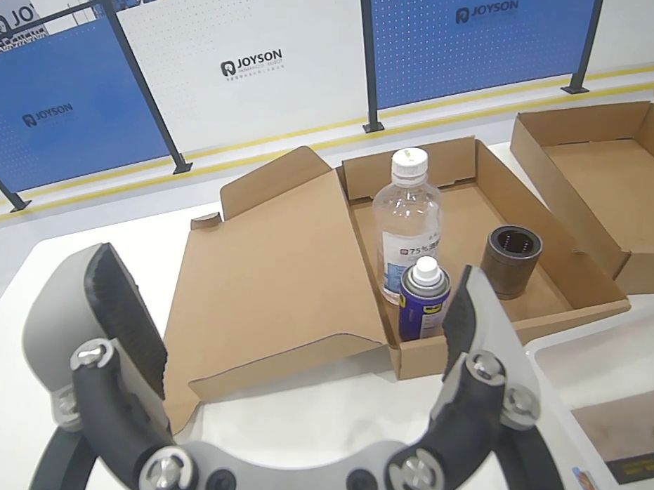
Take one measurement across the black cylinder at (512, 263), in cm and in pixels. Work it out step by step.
Actual span ≈ 4.9 cm
Endpoints: (484, 251), (531, 271)
Apparent span = √((531 − 484)² + (271 − 251)²) = 51 px
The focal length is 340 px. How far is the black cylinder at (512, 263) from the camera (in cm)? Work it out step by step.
Distance from the camera = focal length × actual span / apparent span = 340 × 4.9 / 51 = 32.7 cm
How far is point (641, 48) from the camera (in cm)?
208.1
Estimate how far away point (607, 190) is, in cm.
45.9
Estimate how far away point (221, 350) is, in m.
0.382
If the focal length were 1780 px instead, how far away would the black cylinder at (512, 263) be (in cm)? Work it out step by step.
Distance from the camera = focal length × actual span / apparent span = 1780 × 4.9 / 51 = 171.0 cm
